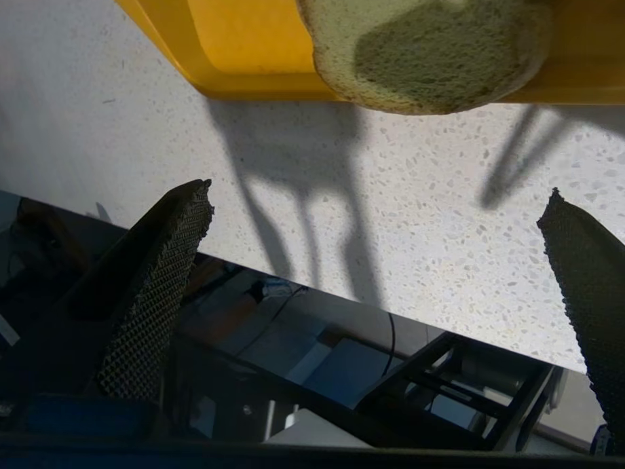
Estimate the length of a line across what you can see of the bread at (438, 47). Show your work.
Actual span ~ 8.4 cm
Edges: (314, 47), (548, 47)
Apparent span = 548 - 314 = 234 px
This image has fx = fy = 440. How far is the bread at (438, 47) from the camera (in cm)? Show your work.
Depth = focal length * actual span / apparent span = 440 * 8.4 / 234 = 15.8 cm
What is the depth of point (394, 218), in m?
0.25
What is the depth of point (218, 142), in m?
0.31
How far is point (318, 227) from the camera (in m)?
0.29
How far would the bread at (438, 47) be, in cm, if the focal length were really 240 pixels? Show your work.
Depth = focal length * actual span / apparent span = 240 * 8.4 / 234 = 8.6 cm
